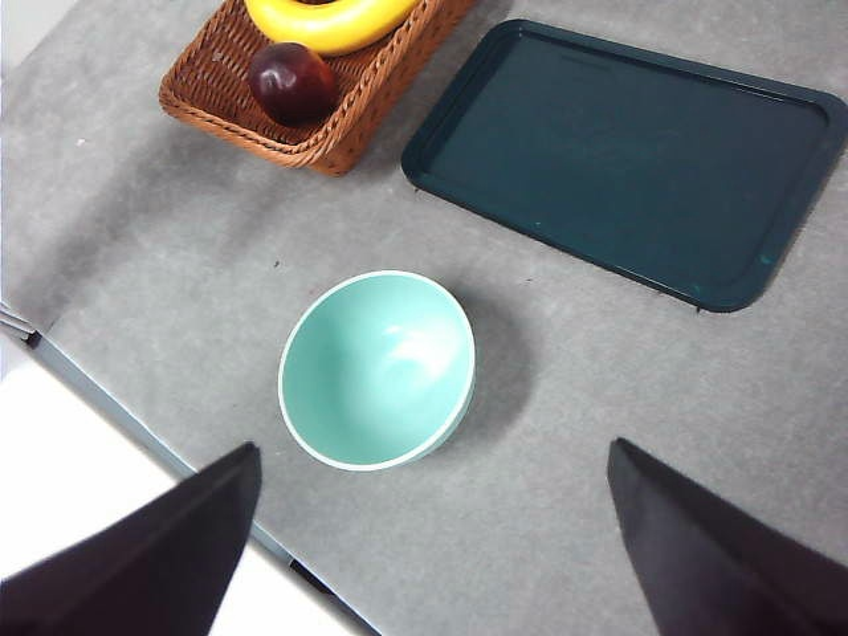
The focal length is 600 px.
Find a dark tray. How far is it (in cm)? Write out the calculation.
Location: (623, 158)
Edge pixels: (457, 73), (805, 218)
Size in pixels = sqrt((805 - 457)^2 + (218 - 73)^2) = 377 px
Physical size: about 27.0 cm
Depth = focal length * physical size / size in pixels = 600 * 27.0 / 377 = 43.0 cm
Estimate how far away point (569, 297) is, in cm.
38.1
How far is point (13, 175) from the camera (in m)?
0.605
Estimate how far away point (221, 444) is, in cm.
41.3
